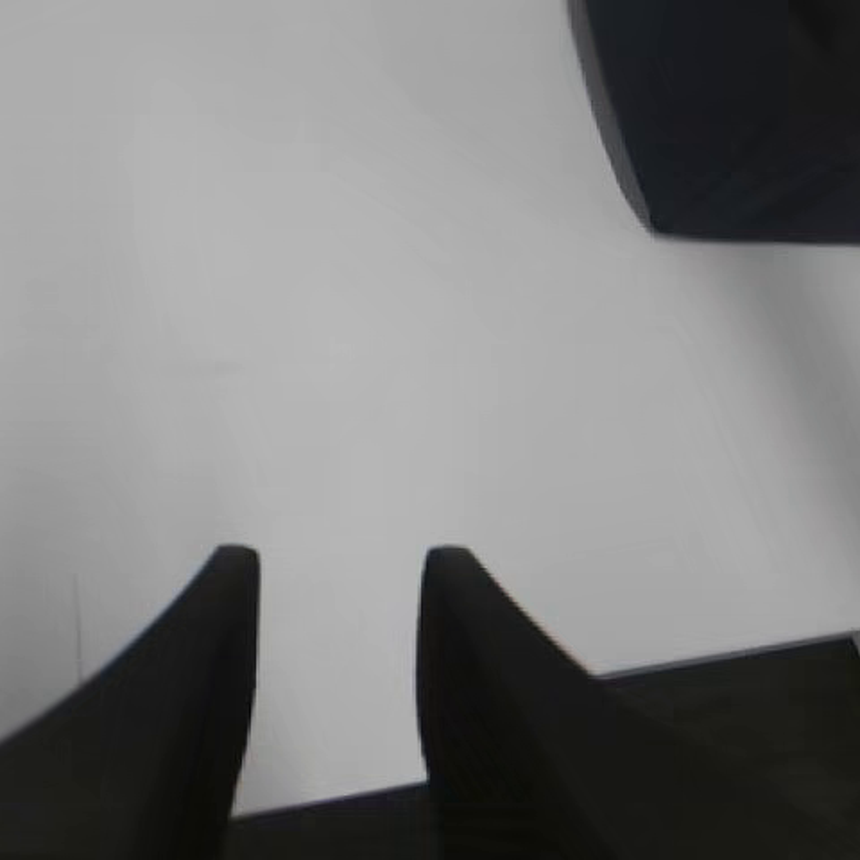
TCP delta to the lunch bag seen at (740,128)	Right: 0.174 metres, then up: 0.045 metres, then forward: 0.302 metres
